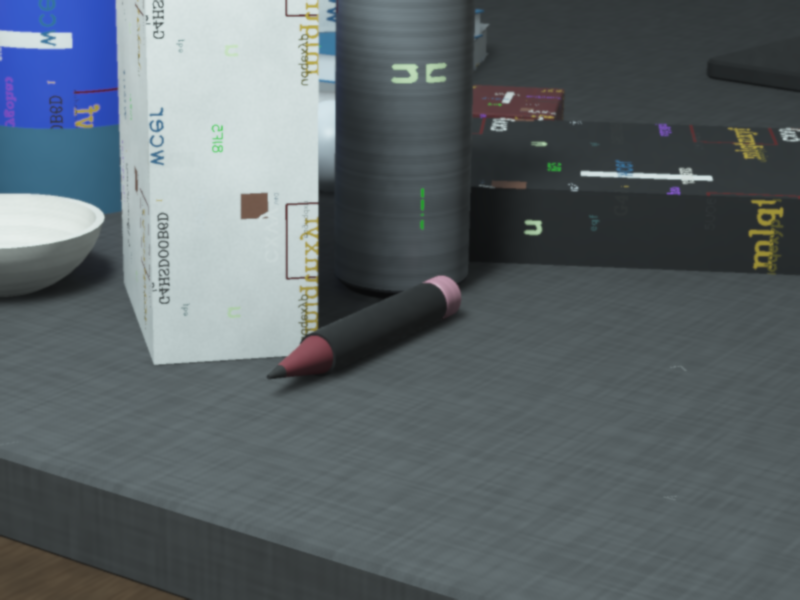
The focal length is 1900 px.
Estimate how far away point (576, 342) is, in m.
0.690
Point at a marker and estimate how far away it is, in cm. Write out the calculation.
Position in the image: (371, 329)
Edge pixels: (353, 314), (371, 352)
Span in pixels = sqrt((371 - 353)^2 + (352 - 314)^2) = 42 px
True span: about 1.5 cm
Depth = focal length * true span / span in pixels = 1900 * 1.5 / 42 = 67.9 cm
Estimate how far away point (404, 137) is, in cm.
71.2
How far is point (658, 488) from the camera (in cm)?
56.3
